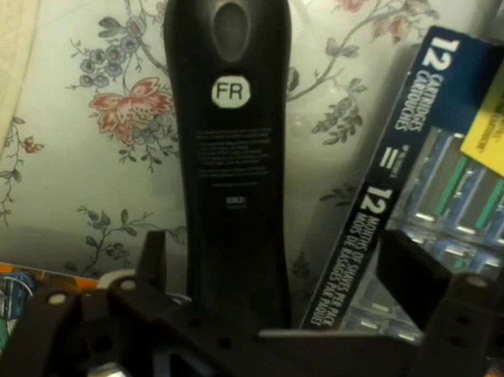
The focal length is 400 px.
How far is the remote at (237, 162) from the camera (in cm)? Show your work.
Actual size: about 4.3 cm
Edges: (181, 162), (283, 162)
Size in pixels = 283 - 181 = 102 px
Distance = focal length * actual size / size in pixels = 400 * 4.3 / 102 = 16.9 cm
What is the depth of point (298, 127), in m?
0.184
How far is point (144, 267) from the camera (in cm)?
12.7
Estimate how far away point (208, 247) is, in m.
0.176
